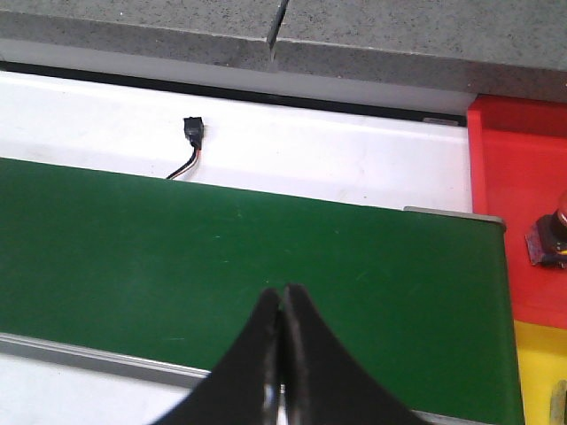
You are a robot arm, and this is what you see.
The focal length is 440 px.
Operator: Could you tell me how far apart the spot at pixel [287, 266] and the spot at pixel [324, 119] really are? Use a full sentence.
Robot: From the spot at pixel [287, 266] to the spot at pixel [324, 119] it is 23.8 centimeters.
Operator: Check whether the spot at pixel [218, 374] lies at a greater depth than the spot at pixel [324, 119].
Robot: no
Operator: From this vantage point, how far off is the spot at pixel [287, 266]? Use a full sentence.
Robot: From the viewpoint of this photo, the spot at pixel [287, 266] is 32.9 centimeters away.
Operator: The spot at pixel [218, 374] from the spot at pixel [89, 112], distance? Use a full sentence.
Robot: In the real scene, the spot at pixel [218, 374] and the spot at pixel [89, 112] are separated by 52.3 centimeters, point to point.
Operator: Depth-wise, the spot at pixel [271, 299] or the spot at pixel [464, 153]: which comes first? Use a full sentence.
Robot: Of the spot at pixel [271, 299] and the spot at pixel [464, 153], nearest the camera position is the spot at pixel [271, 299].
